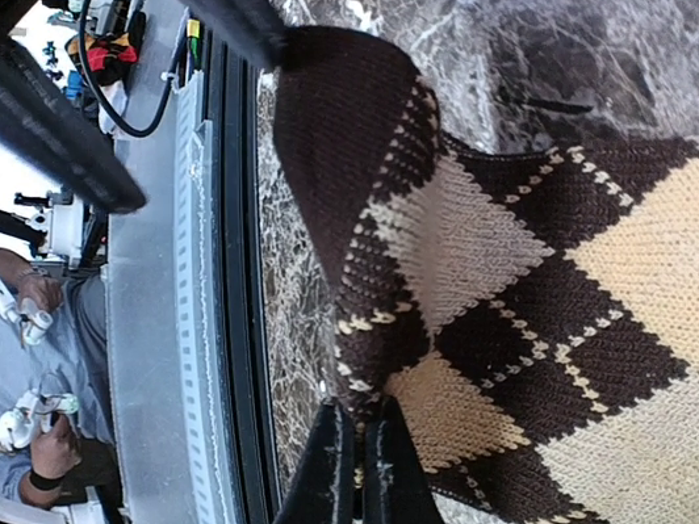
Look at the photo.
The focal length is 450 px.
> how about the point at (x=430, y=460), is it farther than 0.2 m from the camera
No.
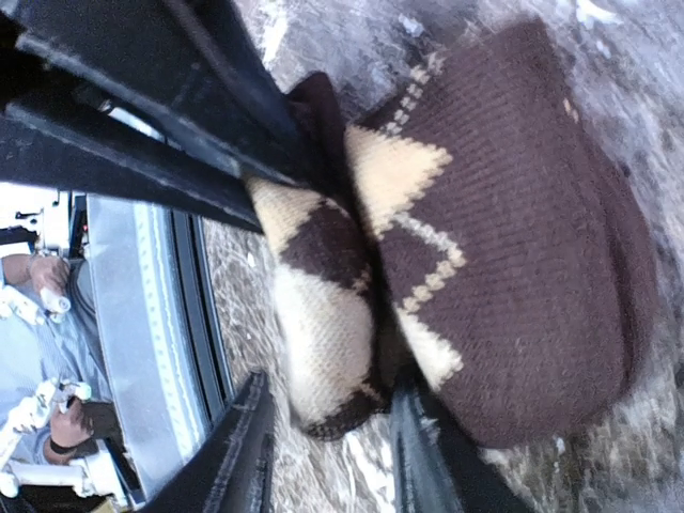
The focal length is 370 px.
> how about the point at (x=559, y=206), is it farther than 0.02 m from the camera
Yes.
